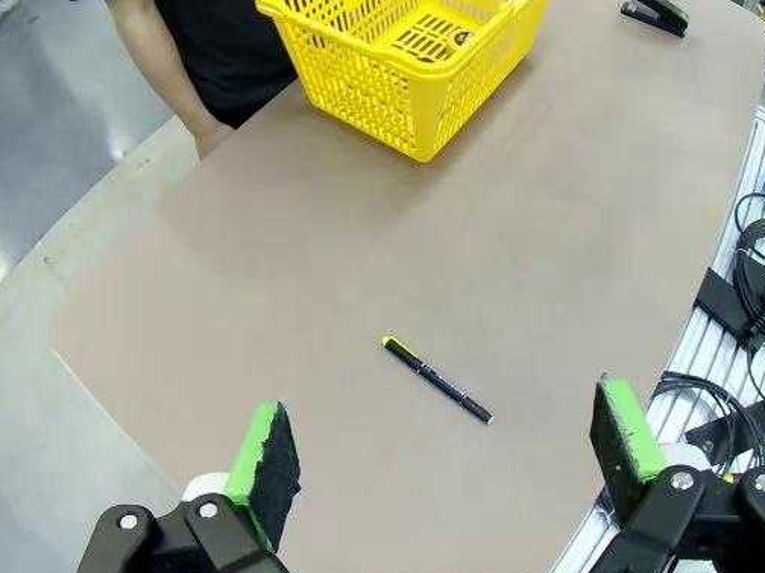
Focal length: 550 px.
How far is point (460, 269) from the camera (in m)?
0.591
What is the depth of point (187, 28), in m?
0.750
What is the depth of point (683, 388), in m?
0.649
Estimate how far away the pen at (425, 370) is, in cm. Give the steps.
Real span ≈ 13.2 cm
Opposite edges: (384, 338), (489, 421)
Span in the image = √((489 − 384)² + (421 − 338)²) = 134 px
Depth = focal length × real span ÷ span in the image = 550 × 13.2 ÷ 134 = 54.2 cm
